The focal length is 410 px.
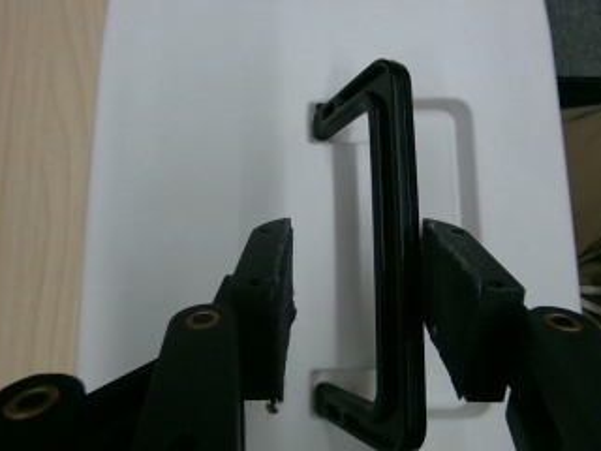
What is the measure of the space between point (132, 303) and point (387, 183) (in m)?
0.100

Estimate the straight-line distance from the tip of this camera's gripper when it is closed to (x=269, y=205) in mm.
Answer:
46

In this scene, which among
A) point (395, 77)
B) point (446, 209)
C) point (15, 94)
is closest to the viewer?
point (395, 77)

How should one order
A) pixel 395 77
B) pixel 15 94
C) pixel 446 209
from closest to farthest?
pixel 395 77, pixel 446 209, pixel 15 94

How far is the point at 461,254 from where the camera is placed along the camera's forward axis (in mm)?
80

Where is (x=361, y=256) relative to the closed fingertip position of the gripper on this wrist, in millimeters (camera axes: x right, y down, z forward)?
(6, 3, 31)

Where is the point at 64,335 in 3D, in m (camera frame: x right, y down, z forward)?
(-0.166, 0.077, 0.294)

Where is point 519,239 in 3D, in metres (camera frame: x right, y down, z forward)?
(0.078, 0.005, 0.141)

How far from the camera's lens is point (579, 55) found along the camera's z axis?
926 millimetres

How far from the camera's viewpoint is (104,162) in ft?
0.503

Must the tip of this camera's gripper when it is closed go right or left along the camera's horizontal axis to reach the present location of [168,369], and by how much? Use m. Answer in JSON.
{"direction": "left", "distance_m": 0.034}

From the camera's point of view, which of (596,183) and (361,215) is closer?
(361,215)

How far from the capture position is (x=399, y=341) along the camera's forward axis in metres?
0.090

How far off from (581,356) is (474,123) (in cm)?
11.1

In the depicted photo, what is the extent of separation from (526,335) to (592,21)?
1.205 metres

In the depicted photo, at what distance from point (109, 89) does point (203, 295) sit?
0.290 ft

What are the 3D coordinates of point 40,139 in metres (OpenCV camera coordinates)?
(-0.198, -0.065, 0.320)

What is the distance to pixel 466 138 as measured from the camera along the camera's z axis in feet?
0.494

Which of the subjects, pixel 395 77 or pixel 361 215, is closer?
pixel 395 77

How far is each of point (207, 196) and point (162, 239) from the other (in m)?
0.022

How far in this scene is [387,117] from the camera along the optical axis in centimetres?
10.1

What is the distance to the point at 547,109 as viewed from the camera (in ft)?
0.494

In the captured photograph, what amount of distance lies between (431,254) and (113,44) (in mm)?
145

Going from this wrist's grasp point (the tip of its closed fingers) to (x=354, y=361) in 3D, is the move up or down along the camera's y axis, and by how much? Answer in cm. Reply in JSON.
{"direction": "down", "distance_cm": 3.8}

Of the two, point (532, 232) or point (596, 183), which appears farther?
point (596, 183)

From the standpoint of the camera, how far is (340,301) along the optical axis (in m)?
0.141

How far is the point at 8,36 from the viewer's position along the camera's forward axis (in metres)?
0.335
